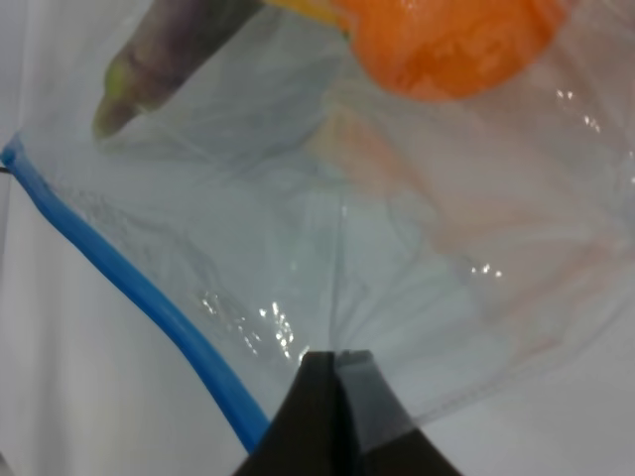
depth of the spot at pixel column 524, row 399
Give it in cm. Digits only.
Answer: 18.7
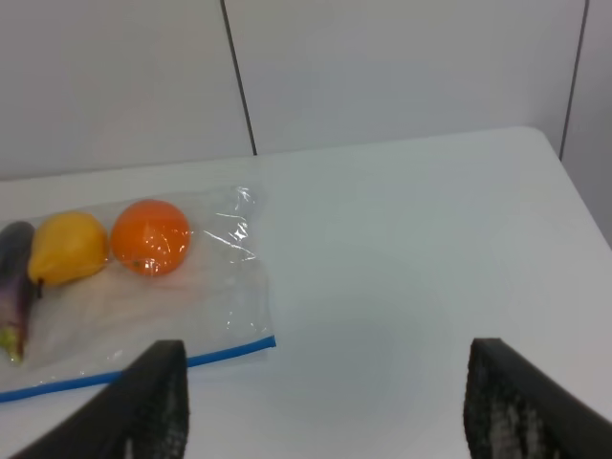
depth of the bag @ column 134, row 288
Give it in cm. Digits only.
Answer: 57.3
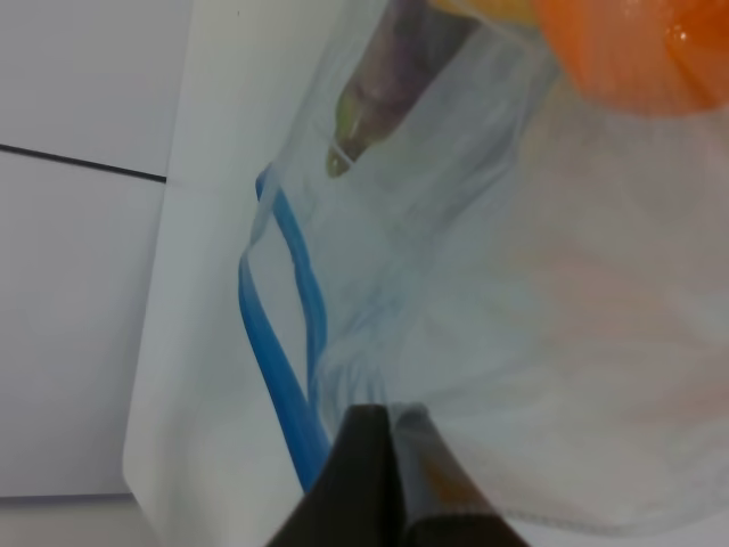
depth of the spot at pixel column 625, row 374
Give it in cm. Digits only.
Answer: 22.5
